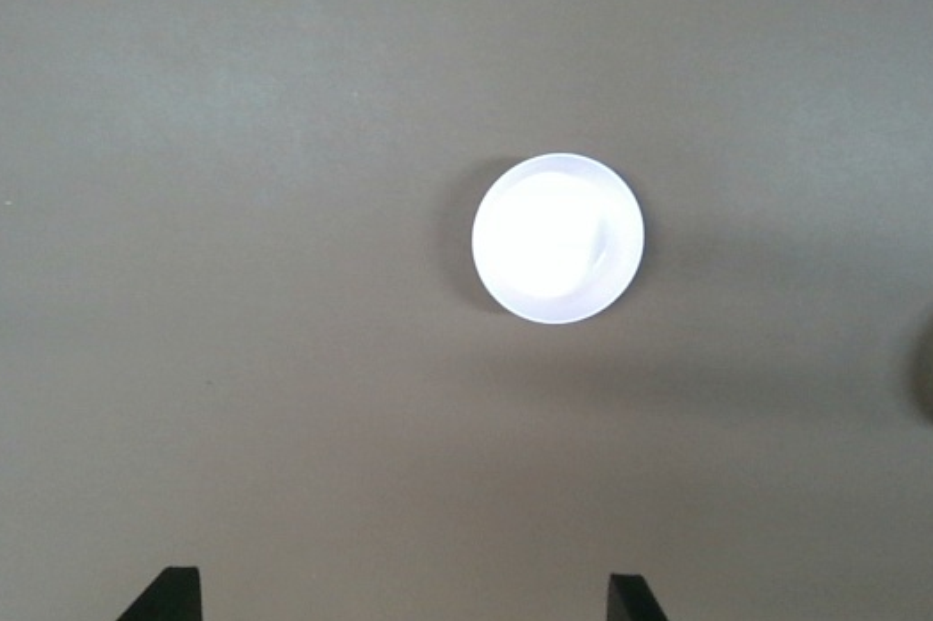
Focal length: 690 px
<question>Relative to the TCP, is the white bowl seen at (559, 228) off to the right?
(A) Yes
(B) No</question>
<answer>(A) Yes</answer>
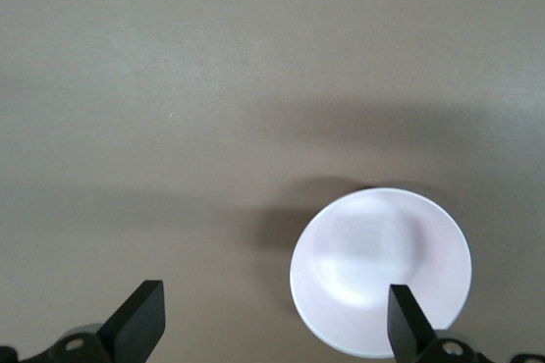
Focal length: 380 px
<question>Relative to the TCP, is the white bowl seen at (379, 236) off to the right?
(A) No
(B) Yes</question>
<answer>(B) Yes</answer>
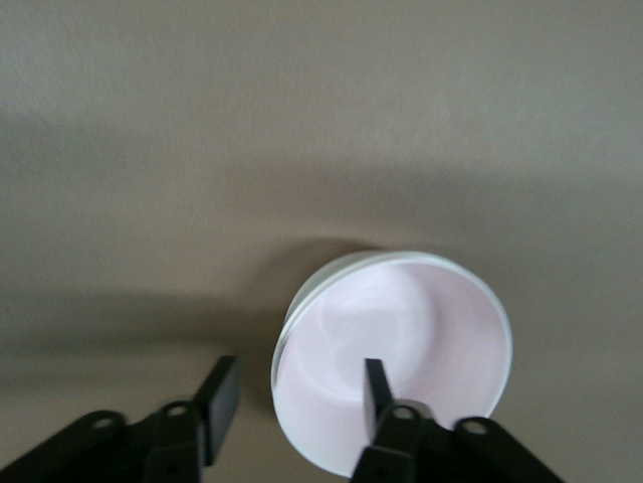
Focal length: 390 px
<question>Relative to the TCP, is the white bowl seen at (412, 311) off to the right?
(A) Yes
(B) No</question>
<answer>(A) Yes</answer>
